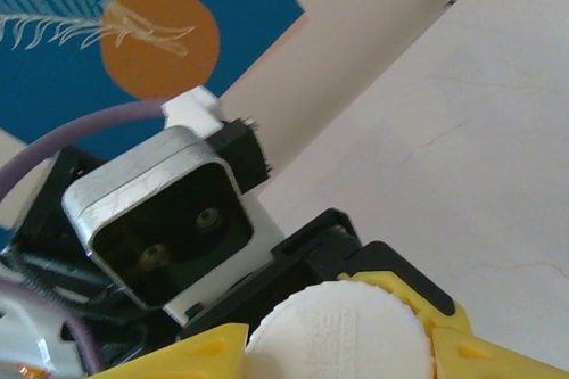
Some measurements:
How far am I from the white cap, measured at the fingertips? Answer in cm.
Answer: 1.4 cm.
